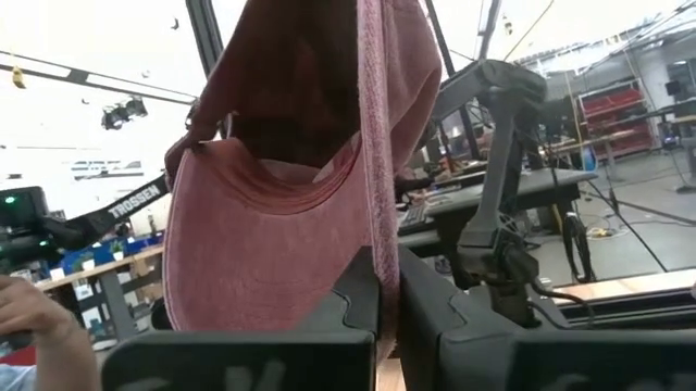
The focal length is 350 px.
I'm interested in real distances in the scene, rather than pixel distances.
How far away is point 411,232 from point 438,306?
1.126 m

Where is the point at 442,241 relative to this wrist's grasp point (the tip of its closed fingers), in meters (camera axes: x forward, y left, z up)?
(0.958, -0.271, -0.116)

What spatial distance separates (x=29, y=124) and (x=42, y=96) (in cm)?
29.8

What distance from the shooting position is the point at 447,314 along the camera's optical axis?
0.211 ft

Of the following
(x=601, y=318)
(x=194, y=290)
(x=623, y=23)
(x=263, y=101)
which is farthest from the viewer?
(x=623, y=23)

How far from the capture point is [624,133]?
3.851 metres

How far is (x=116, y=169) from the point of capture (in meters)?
4.062

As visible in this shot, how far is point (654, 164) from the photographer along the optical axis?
3.797 m

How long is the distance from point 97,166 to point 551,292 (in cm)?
470.3

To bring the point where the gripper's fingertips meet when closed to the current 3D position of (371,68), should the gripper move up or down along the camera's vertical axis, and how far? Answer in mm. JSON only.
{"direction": "up", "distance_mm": 52}

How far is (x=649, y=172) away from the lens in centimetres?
382.1

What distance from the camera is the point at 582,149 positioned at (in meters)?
3.965

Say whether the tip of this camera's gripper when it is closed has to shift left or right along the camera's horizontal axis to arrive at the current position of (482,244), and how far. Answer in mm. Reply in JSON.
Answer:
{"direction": "right", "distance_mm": 173}

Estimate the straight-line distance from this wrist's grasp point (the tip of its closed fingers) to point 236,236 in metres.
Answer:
0.091

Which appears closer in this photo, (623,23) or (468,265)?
(468,265)

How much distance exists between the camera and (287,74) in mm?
181

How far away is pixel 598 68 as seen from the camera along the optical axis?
12.443ft

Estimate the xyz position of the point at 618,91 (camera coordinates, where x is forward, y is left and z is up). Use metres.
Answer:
(3.785, -2.924, 1.146)

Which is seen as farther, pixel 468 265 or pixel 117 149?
pixel 117 149

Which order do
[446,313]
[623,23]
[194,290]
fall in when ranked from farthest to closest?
[623,23] > [194,290] > [446,313]

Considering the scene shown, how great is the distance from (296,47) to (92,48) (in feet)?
12.730

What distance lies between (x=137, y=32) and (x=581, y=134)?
15.555 feet

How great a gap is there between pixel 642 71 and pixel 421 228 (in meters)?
4.101

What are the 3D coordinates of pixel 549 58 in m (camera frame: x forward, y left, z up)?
(3.873, -2.227, 1.545)

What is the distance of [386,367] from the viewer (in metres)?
0.525

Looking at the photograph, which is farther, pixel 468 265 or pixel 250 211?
pixel 468 265

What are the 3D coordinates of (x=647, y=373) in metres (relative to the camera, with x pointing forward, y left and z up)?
(0.037, -0.031, -0.018)
